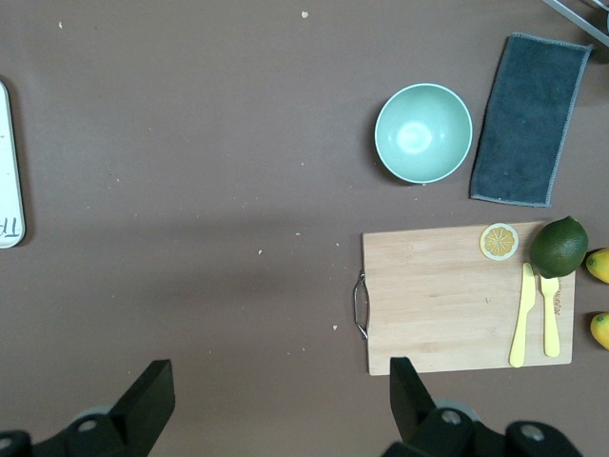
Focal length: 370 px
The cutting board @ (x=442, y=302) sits 58 cm from the camera.
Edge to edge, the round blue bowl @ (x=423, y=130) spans 13 cm.
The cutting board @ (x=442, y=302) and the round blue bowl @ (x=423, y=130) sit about 27 cm from each other.
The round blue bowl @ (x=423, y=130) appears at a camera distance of 54 cm.
